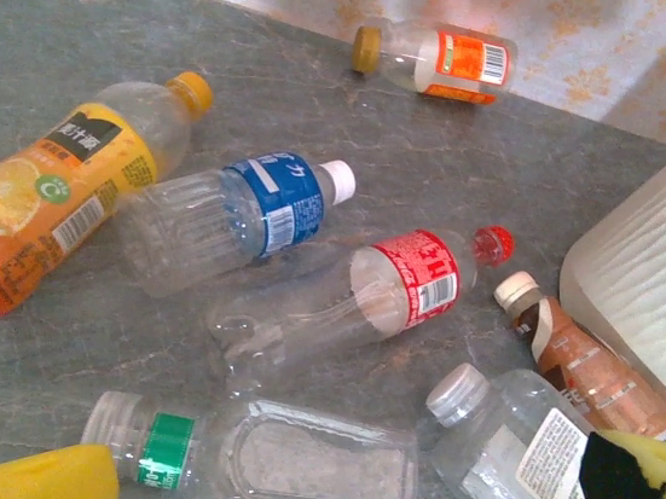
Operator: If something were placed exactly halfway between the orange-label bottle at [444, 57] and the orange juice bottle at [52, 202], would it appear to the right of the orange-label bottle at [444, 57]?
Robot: no
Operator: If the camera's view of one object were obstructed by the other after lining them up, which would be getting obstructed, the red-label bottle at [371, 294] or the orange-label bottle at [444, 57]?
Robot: the orange-label bottle
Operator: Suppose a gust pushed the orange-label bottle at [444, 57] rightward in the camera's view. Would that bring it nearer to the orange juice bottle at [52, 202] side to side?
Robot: no
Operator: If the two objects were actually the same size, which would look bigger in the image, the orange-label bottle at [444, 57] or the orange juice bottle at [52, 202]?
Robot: the orange juice bottle
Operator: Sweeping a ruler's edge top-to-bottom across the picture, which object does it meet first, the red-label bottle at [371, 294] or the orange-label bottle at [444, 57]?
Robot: the orange-label bottle
